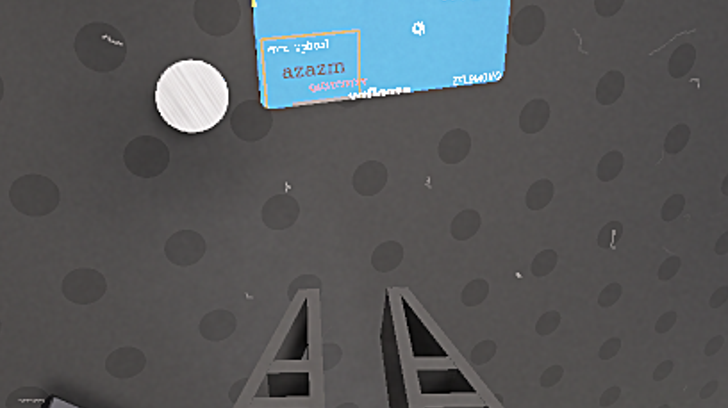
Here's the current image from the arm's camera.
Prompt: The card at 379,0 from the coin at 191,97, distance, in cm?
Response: 6 cm

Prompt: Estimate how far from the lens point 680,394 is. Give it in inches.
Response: 13 in

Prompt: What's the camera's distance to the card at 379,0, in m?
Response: 0.17 m

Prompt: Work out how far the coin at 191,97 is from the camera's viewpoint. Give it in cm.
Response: 15 cm

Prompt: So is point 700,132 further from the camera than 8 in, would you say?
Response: yes

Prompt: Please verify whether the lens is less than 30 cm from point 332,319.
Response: yes

